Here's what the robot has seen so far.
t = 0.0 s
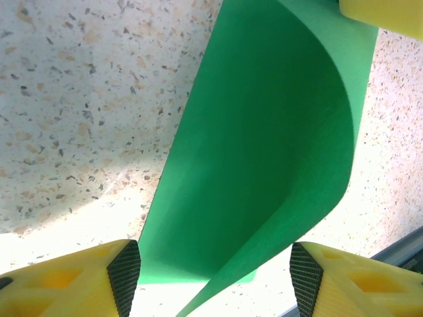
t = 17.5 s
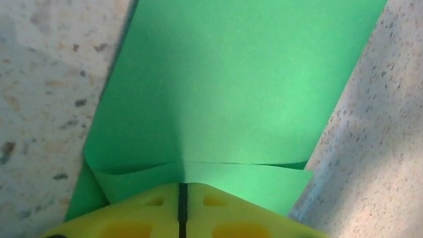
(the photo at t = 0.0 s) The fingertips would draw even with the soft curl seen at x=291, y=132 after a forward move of 69 mm.
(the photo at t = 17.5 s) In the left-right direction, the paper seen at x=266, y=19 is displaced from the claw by 22 mm to the right.
